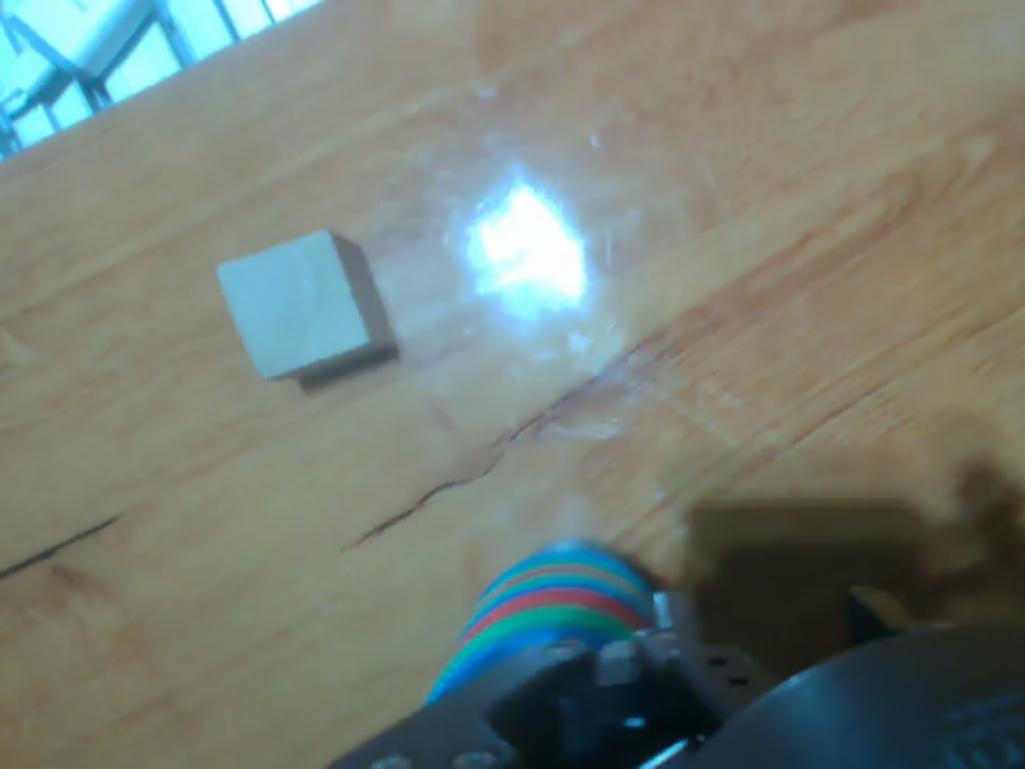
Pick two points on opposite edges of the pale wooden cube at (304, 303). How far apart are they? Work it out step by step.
True span ≈ 5.4 cm
Endpoints: (284, 244), (328, 371)
Span in pixels = √((328 - 284)² + (371 - 244)²) = 134 px
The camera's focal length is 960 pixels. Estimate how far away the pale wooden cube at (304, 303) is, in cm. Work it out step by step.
Depth = focal length · true span / span in pixels = 960 · 5.4 / 134 = 38.7 cm
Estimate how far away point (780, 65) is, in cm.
43.6
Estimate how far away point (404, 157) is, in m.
0.436
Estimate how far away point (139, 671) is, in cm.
44.3
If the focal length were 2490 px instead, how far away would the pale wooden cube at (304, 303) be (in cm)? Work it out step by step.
Depth = focal length · true span / span in pixels = 2490 · 5.4 / 134 = 100.3 cm
